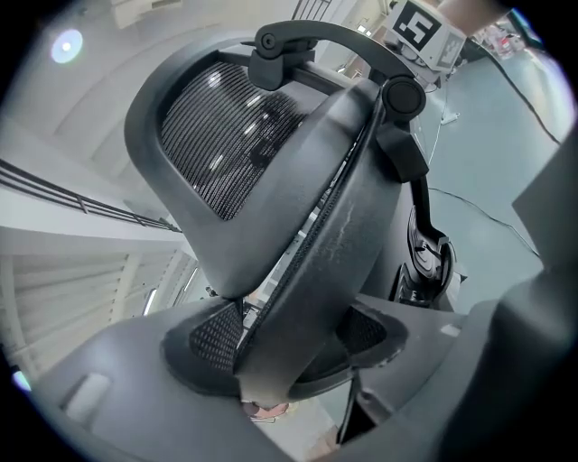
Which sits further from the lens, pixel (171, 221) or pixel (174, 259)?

pixel (171, 221)

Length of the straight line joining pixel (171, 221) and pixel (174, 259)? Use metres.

1.23

